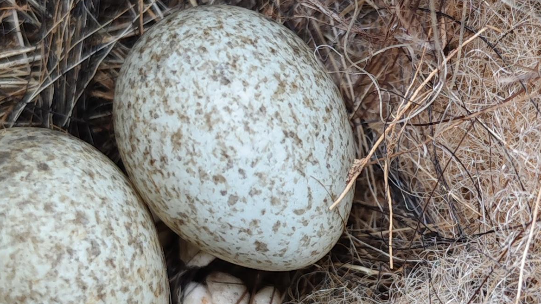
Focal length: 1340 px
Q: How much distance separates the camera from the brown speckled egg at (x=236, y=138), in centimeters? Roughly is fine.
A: 10 cm
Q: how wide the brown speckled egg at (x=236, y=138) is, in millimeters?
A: 17 mm
